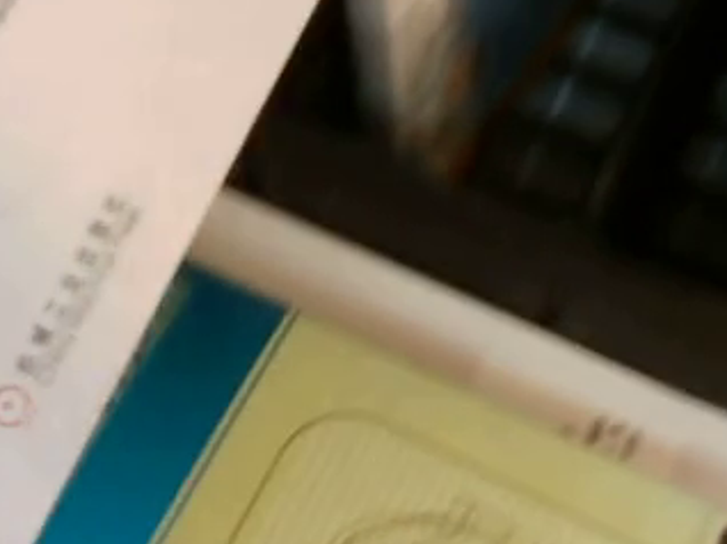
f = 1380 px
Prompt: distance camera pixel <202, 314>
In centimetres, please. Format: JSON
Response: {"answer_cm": 32.6}

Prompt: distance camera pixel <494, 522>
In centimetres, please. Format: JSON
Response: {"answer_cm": 30.7}

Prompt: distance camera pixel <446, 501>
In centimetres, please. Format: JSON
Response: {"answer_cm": 30.8}

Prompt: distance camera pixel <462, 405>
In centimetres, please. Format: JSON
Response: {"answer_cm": 31.9}

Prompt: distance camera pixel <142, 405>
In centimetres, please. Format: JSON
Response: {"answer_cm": 31.5}

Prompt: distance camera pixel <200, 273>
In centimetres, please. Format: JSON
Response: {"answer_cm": 33.2}

